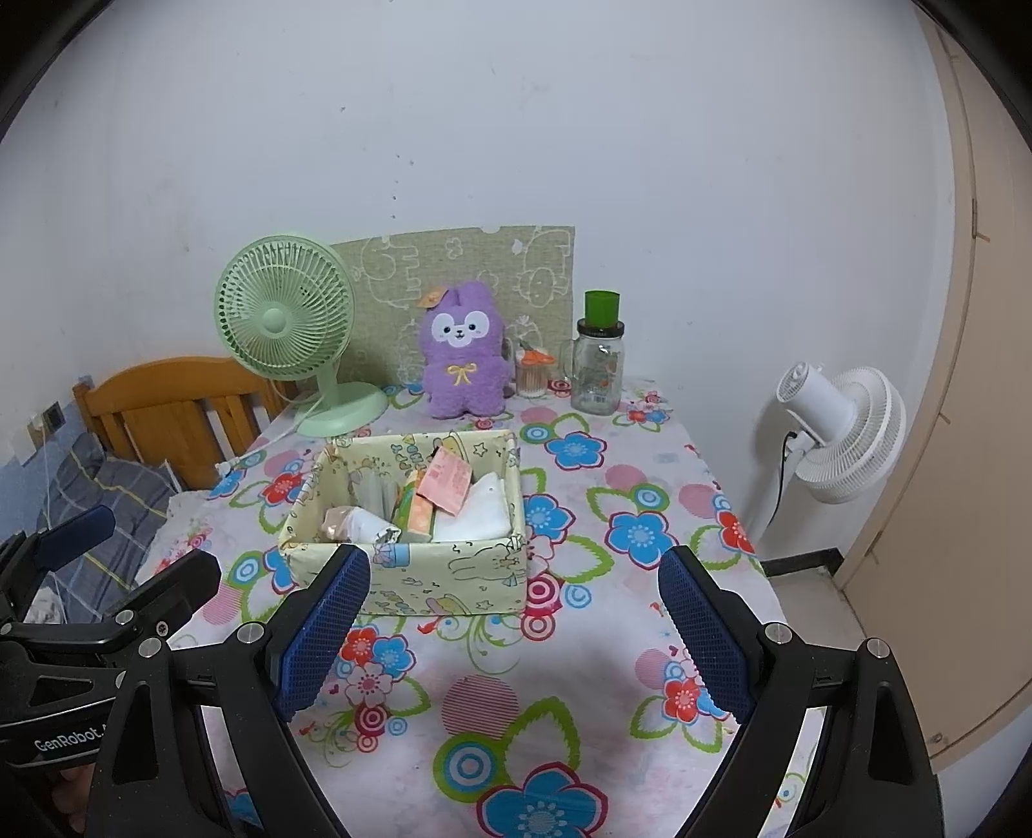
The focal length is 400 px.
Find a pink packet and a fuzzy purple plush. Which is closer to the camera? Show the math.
Pink packet: pixel (446, 481), depth ≈ 33.8 cm
Fuzzy purple plush: pixel (460, 332), depth ≈ 59.5 cm
Comparison: 33.8 < 59.5
Answer: pink packet
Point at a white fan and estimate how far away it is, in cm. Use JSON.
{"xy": [847, 446], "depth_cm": 53.3}
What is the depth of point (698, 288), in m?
0.634
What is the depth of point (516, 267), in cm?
62.9
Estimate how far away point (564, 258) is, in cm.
61.9
